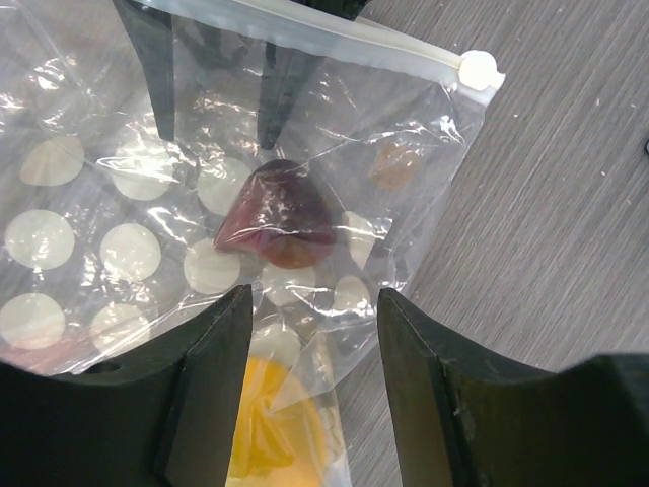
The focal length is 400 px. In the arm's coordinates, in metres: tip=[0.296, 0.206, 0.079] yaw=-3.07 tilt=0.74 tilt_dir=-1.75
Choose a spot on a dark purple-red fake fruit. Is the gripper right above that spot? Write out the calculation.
Dark purple-red fake fruit: at (278, 220)
Where the gripper would land: (286, 260)
Gap right in the picture ≈ -0.009 m
Gap up in the picture ≈ 0.026 m
Picture right, in the arm's axes = (cos(yaw), sin(yaw)) = (cos(-3.07), sin(-3.07)) = (-0.997, -0.072)
Picture up, in the arm's axes = (-sin(yaw), cos(yaw)) = (0.072, -0.997)
Move = gap right × picture right + gap up × picture up = -0.009 × (-0.997, -0.072) + 0.026 × (0.072, -0.997) = (0.011, -0.025) m
Goal = tip + move = (0.296, 0.206) + (0.011, -0.025) = (0.307, 0.181) m
Length of the move = √(0.011² + (-0.025)²) = 0.027 m
Lined up (within 0.02 m)? 0.027 ≥ 0.02, so no
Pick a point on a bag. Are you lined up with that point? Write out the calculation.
Bag: at (320, 131)
Where the gripper would land: (286, 260)
Gap right in the picture ≈ 0.019 m
Gap up in the picture ≈ 0.068 m
Picture right, in the arm's axes = (cos(yaw), sin(yaw)) = (cos(-3.07), sin(-3.07)) = (-0.997, -0.072)
Picture up, in the arm's axes = (-sin(yaw), cos(yaw)) = (0.072, -0.997)
Move = gap right × picture right + gap up × picture up = 0.019 × (-0.997, -0.072) + 0.068 × (0.072, -0.997) = (-0.014, -0.069) m
Goal = tip + move = (0.296, 0.206) + (-0.014, -0.069) = (0.282, 0.137) m
Length of the move = √((-0.014)² + (-0.069)²) = 0.070 m
Lined up (within 0.02 m)? 0.070 ≥ 0.02, so no
